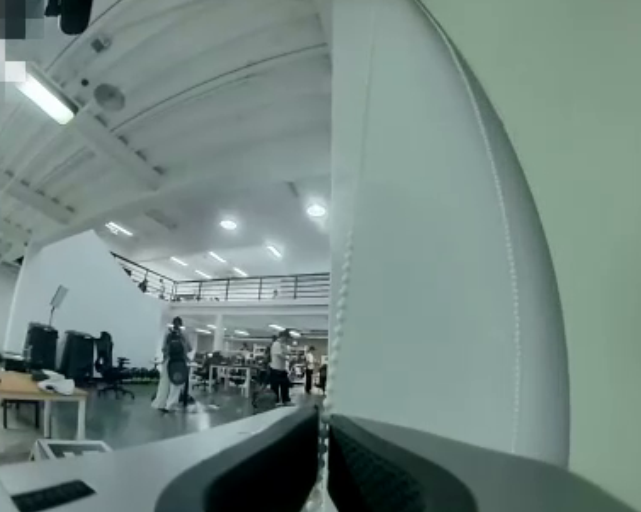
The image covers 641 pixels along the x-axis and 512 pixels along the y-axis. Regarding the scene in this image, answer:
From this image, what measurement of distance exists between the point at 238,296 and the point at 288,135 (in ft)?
10.69

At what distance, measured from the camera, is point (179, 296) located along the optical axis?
14.546ft

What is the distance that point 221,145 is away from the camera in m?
1.91

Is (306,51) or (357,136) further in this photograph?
(306,51)

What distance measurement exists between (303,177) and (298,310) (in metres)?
2.71

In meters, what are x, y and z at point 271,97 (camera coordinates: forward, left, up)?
(1.546, 0.316, 1.030)

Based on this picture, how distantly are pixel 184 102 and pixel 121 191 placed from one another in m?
1.36

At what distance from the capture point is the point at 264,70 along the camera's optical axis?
1.37 meters

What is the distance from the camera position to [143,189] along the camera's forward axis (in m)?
2.16

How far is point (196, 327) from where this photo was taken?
14.532 ft

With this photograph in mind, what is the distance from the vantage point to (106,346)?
338.7 centimetres

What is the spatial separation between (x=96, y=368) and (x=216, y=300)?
242.0cm

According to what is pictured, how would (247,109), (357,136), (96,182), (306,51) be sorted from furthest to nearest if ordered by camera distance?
(96,182)
(247,109)
(306,51)
(357,136)

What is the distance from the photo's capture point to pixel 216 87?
144.6 cm

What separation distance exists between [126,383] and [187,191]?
3733 millimetres

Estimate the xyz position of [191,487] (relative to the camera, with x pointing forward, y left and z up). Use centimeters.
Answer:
(4.4, 3.2, -5.5)

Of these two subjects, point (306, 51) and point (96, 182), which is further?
point (96, 182)

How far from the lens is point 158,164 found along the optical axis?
6.754 feet

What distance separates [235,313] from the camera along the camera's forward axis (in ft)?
14.34

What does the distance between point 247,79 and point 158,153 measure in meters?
1.08

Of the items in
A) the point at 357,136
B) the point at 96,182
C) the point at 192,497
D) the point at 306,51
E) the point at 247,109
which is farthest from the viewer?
the point at 96,182

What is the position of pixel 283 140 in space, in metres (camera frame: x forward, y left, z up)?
(1.889, 0.282, 0.882)

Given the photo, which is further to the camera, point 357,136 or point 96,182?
point 96,182
